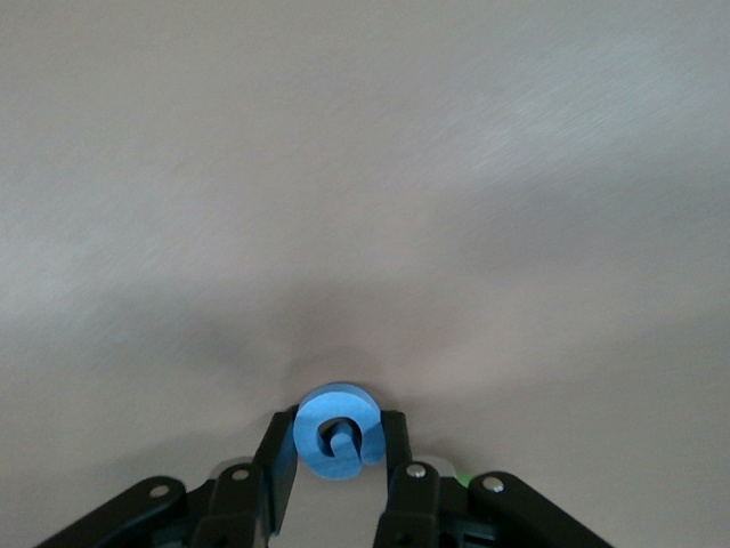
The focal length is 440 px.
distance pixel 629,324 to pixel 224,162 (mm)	152
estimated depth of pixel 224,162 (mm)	154
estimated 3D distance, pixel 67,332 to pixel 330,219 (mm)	107
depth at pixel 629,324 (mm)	153
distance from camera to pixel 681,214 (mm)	149
